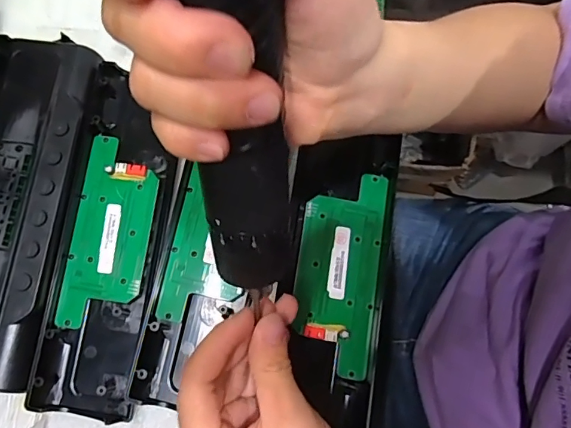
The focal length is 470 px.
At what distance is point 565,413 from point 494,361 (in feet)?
0.34

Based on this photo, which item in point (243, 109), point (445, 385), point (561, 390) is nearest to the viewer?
point (243, 109)

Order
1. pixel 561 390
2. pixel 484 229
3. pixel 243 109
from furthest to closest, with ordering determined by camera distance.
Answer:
pixel 484 229
pixel 561 390
pixel 243 109

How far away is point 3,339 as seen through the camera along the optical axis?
27.7cm

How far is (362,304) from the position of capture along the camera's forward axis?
12.33 inches

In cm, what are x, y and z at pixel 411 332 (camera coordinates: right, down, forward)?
(12.8, 12.3, 48.7)

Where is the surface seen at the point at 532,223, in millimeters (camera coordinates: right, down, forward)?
(220, 9, 441)

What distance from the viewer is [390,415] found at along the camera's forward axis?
1.618 ft

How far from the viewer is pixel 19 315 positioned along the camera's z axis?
11.11 inches

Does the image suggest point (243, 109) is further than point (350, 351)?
No

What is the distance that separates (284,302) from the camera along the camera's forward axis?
243mm

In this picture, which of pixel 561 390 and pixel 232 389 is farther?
pixel 561 390

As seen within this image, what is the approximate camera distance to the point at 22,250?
0.950 ft

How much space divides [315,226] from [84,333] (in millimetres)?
179

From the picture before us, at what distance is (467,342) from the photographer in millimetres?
406

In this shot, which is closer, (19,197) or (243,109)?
(243,109)

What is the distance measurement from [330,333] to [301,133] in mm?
158

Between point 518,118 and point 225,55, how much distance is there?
0.26 meters

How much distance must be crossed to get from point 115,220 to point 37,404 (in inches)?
5.16

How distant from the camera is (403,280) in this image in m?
0.53

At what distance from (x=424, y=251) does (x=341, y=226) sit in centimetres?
22.5

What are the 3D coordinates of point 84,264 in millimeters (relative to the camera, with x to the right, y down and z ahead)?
(-140, 35, 312)

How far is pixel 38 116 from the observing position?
0.32 metres
